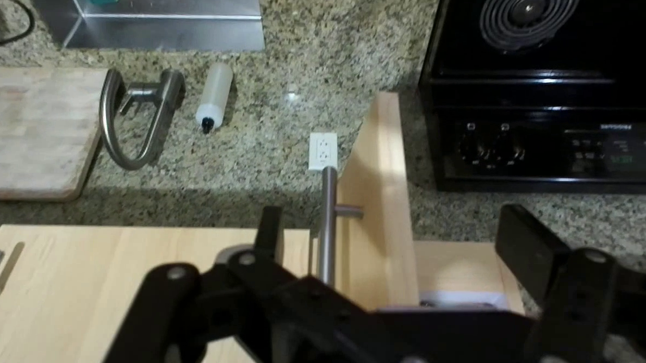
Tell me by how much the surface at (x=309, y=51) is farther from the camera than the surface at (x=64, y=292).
53.9 centimetres
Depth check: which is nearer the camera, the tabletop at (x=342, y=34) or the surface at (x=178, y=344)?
the surface at (x=178, y=344)
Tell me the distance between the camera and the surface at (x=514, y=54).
93.7 centimetres
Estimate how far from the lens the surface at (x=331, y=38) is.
97.5 centimetres
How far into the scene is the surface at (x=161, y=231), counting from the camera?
51.7 centimetres
